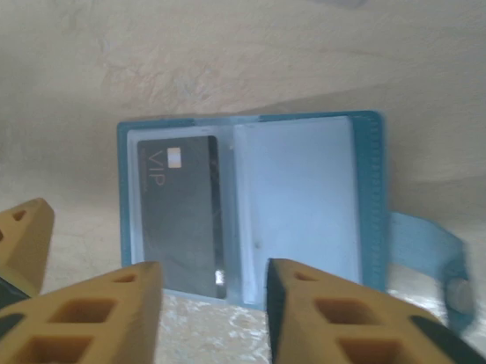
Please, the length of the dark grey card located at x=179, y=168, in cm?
8.5
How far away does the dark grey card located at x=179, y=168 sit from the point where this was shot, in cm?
19.0
